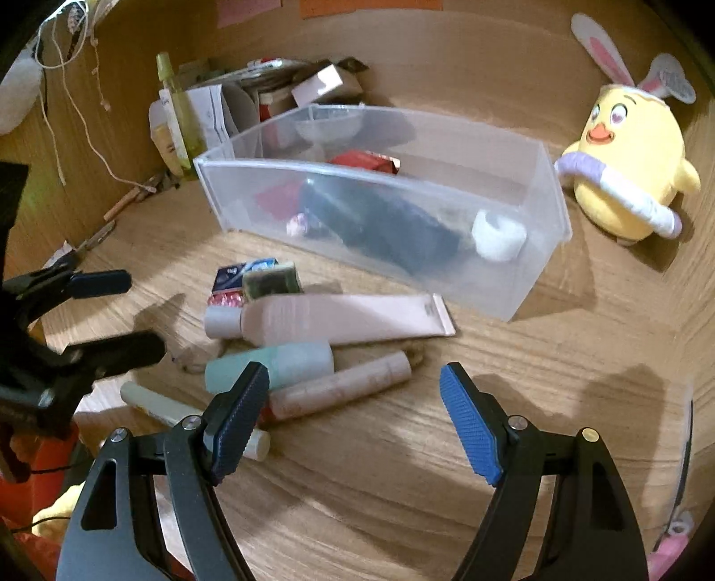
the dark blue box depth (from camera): 7 inches
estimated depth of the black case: 6 inches
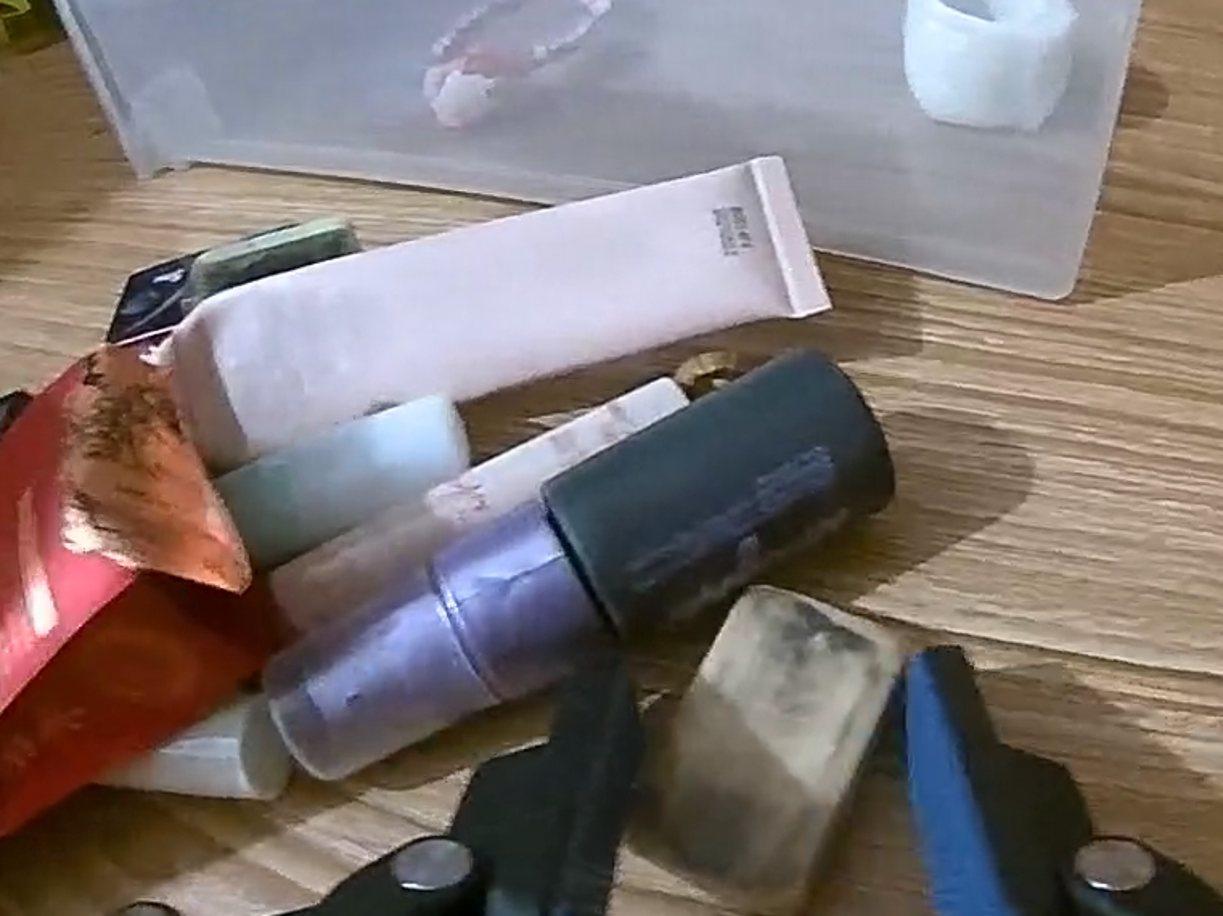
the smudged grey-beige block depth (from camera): 4 inches
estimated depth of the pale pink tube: 6 inches
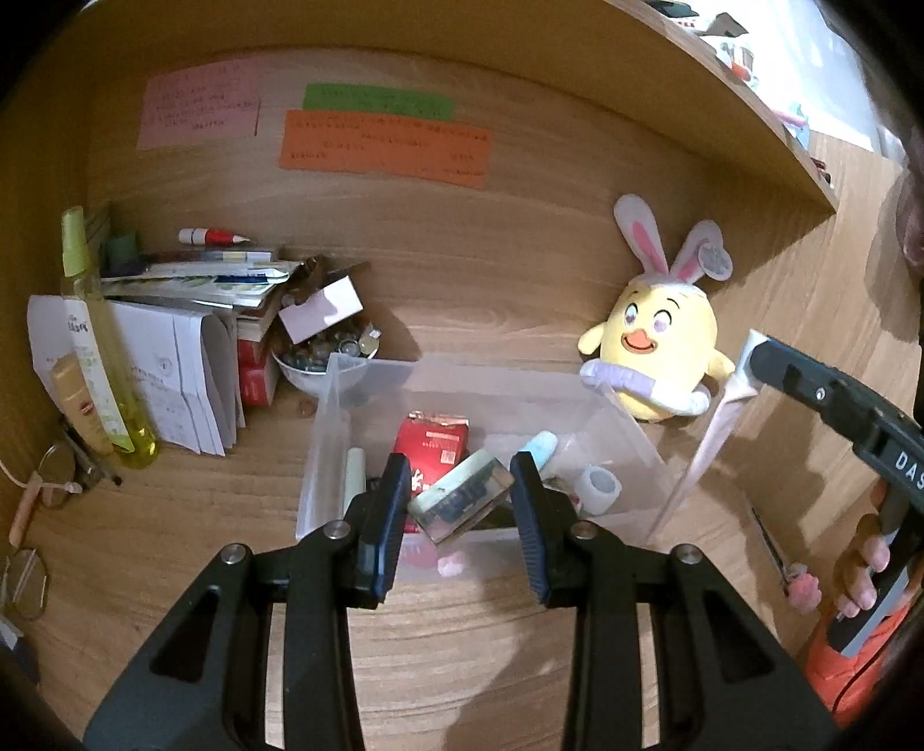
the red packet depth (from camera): 11 inches
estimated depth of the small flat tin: 4 inches
